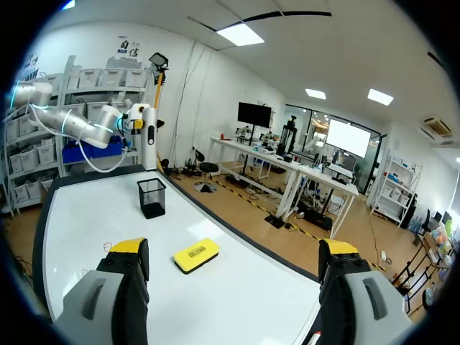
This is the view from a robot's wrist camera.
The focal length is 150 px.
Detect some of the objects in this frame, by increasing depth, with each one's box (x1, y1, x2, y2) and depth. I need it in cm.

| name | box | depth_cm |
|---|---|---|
| yellow whiteboard eraser | [174, 239, 219, 274] | 28.2 |
| black mesh pen holder | [137, 178, 166, 219] | 38.0 |
| white desk | [283, 166, 359, 239] | 131.3 |
| white projection screen | [326, 119, 370, 157] | 149.7 |
| white desk | [327, 163, 353, 179] | 158.0 |
| black stool | [194, 162, 218, 193] | 211.0 |
| black monitor | [238, 102, 271, 128] | 235.5 |

